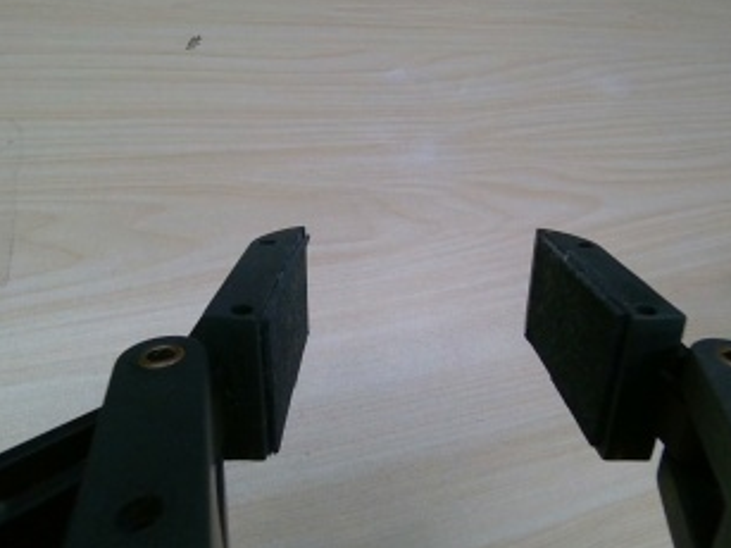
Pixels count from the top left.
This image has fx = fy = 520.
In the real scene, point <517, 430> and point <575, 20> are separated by 0.344 m, point to point.
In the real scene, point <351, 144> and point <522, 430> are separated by 0.157 m, point to point.
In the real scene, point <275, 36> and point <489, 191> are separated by 0.160 m, point to point.
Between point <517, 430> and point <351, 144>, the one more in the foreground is point <517, 430>.
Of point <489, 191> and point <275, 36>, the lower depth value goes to point <489, 191>.
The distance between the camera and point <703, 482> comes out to 0.068 m.
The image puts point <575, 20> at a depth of 0.391 m.
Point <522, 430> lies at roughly 0.183 m from the camera.
